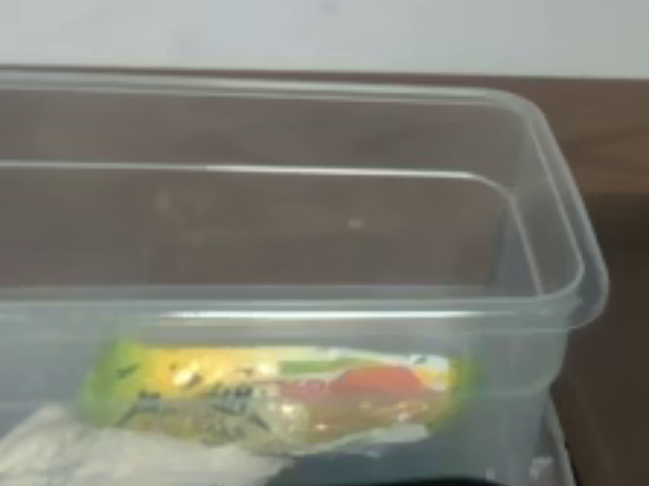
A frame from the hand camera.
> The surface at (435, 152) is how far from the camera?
About 342mm.
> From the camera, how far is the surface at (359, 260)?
About 378mm.
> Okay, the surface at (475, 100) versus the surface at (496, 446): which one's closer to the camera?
The surface at (496, 446).
